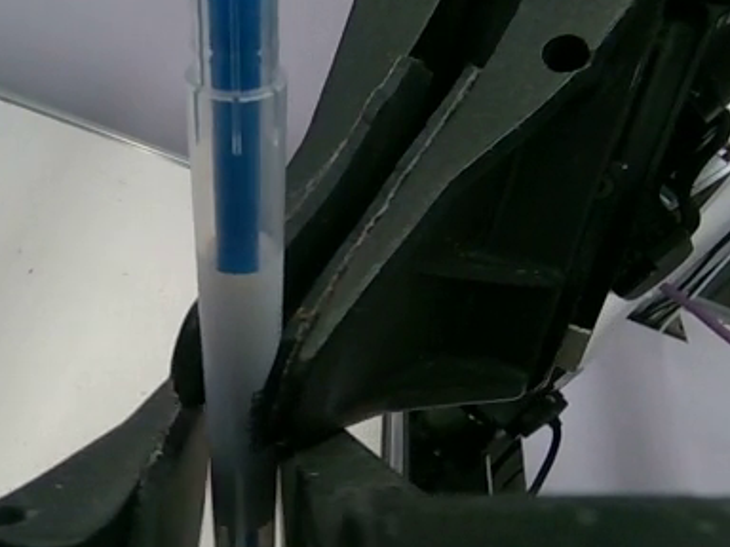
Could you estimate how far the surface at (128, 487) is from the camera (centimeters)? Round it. approx. 8 centimetres
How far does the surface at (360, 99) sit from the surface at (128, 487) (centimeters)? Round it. approx. 8 centimetres
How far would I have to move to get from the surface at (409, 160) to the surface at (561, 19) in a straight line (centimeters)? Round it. approx. 4 centimetres
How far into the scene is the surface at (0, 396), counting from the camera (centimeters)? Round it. approx. 47 centimetres
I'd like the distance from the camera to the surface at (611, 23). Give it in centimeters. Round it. approx. 13 centimetres
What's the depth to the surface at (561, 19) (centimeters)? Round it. approx. 13 centimetres
